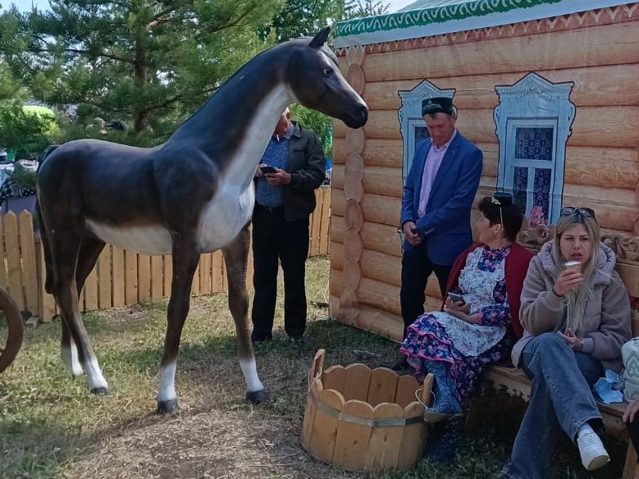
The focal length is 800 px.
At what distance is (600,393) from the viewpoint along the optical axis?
379cm

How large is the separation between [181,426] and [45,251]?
188 centimetres

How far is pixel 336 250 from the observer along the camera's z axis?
302 inches

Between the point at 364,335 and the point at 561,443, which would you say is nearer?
the point at 561,443

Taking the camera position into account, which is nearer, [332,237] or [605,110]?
[605,110]

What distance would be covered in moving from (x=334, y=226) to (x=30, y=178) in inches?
170

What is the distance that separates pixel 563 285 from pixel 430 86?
288 centimetres

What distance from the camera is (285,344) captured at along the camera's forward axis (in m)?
6.84

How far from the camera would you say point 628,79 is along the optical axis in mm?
4409

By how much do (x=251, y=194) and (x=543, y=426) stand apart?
7.64 ft

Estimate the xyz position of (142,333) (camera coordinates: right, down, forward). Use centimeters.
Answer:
(-157, 83, 769)

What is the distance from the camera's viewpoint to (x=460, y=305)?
15.2 feet

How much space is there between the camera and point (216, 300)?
9.03m

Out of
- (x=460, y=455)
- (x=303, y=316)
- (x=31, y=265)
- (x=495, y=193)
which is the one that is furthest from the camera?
(x=31, y=265)

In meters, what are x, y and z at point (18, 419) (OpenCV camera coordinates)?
(-1.76, 1.05, 5.23)

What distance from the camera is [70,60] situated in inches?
363

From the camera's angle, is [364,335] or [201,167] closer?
[201,167]

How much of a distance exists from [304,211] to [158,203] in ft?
5.72

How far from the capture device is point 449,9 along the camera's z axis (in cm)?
572

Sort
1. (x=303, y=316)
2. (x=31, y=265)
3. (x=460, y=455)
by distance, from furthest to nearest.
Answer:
(x=31, y=265) > (x=303, y=316) > (x=460, y=455)

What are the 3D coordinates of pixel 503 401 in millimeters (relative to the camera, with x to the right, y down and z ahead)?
(1155, 1010, 5017)

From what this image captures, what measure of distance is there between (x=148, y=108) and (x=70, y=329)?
391 centimetres

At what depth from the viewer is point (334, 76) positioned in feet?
15.7
